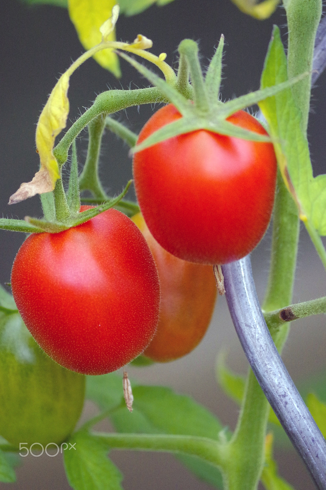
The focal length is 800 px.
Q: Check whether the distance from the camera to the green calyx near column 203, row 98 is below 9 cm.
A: no
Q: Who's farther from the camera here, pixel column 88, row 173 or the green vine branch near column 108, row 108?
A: Pixel column 88, row 173, it's more distant.
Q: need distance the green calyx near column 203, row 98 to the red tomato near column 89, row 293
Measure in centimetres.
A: Somewhere around 7.2 cm.
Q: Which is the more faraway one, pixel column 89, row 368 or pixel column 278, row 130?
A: I'd go with pixel column 89, row 368.
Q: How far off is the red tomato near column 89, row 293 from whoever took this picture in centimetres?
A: Around 24.7 cm.
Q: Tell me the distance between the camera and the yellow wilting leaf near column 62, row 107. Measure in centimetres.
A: It's roughly 23.1 cm from the lens.
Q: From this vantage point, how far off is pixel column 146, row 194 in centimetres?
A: Approximately 22.6 cm.
